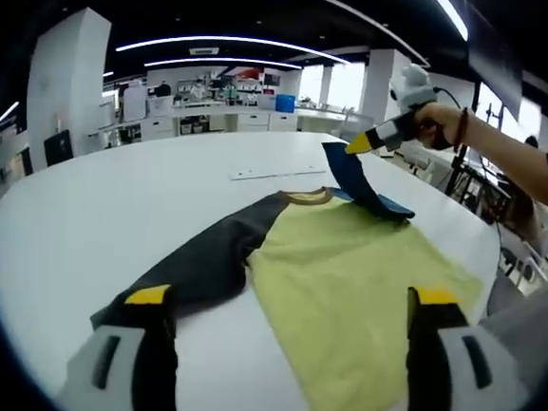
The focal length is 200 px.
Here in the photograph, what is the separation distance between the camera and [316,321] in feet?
0.647

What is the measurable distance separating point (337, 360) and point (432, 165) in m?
2.771

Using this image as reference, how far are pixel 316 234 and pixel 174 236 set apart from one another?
24.5cm

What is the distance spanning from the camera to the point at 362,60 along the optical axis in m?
3.917

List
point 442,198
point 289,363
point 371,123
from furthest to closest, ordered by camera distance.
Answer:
point 371,123 > point 442,198 > point 289,363

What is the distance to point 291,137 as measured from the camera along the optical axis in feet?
3.338

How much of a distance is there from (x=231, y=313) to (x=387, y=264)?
24.5 cm

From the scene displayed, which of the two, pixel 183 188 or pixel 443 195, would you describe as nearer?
pixel 183 188

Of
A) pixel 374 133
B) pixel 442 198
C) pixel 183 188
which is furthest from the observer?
pixel 442 198

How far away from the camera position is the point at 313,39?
12.096 ft

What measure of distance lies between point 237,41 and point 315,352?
618.3 cm

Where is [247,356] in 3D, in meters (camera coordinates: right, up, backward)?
(-0.030, -0.152, -0.160)

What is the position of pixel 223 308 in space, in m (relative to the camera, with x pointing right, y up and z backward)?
(-0.061, -0.121, -0.211)

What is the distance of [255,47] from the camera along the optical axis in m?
4.660

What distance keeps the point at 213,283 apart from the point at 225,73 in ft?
22.515

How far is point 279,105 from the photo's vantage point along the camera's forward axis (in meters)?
2.521

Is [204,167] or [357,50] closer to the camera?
[204,167]

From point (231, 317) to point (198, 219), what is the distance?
20.6 centimetres

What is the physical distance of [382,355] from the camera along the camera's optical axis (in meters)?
0.150

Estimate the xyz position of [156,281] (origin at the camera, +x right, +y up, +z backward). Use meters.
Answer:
(-0.160, -0.101, -0.223)

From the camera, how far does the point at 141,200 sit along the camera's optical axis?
39.6 cm

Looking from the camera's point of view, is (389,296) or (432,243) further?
(432,243)

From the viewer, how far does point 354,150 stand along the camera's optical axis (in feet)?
0.975
